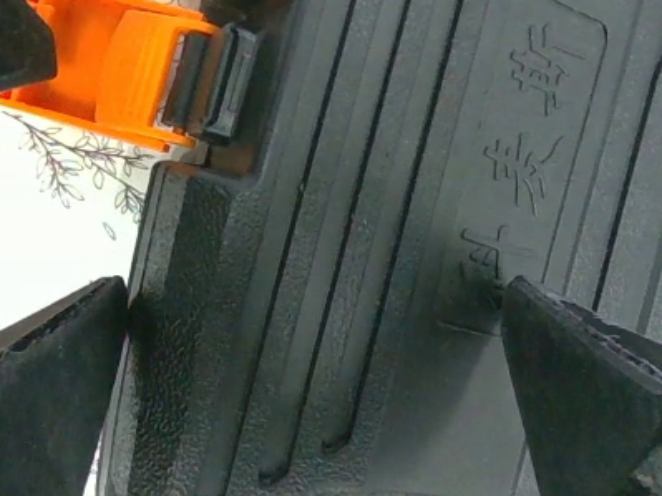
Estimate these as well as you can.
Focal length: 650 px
- Estimate the camera's range to the ribbed case lid at [477, 140].
A) 20.3 cm B) 14.3 cm
- B) 14.3 cm
- Estimate the camera's range to the surface at [123, 75].
A) 15.5 cm B) 33.4 cm
- A) 15.5 cm
- Estimate the camera's range to the surface at [138, 385].
A) 13.1 cm B) 23.8 cm
- A) 13.1 cm
